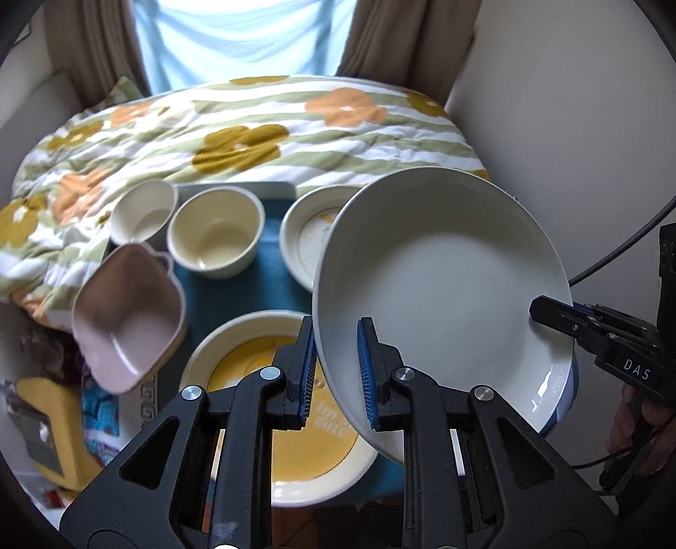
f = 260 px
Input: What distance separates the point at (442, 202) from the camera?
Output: 154mm.
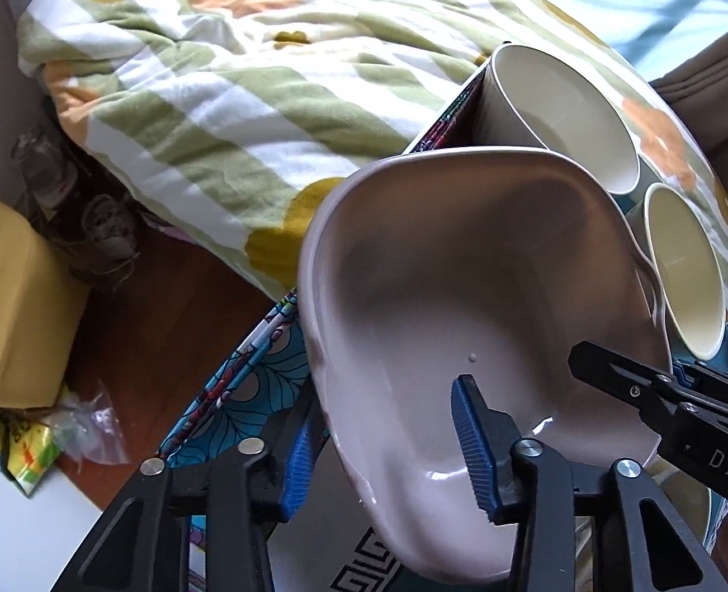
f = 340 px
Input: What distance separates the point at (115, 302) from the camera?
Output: 859mm.
